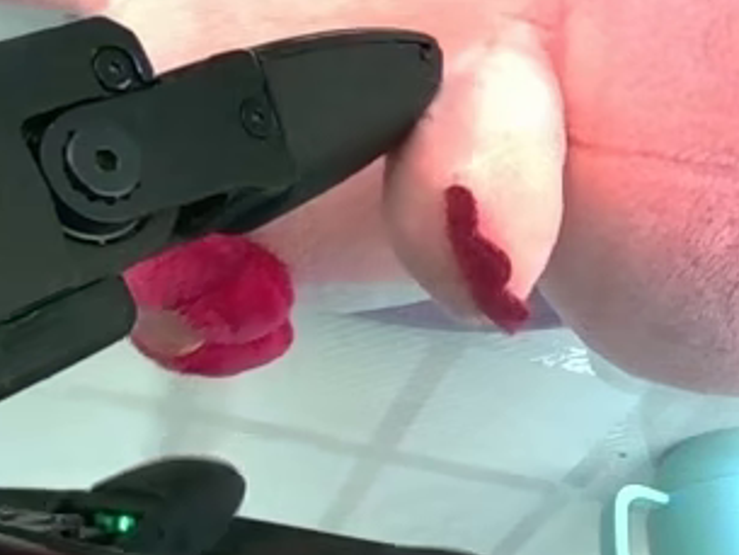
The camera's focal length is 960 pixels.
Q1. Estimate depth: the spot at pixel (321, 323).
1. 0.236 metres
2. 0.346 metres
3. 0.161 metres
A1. 2

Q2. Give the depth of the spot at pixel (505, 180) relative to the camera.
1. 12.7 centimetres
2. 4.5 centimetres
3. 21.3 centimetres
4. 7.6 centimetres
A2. 1

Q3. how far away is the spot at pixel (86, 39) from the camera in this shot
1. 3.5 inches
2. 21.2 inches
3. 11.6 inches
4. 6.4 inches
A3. 1

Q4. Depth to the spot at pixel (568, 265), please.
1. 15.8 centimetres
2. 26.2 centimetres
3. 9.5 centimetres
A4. 1

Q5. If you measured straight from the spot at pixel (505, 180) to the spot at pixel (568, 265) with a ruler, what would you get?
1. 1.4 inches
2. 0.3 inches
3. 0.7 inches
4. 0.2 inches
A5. 1

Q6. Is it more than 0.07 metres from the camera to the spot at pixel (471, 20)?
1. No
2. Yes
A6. 2

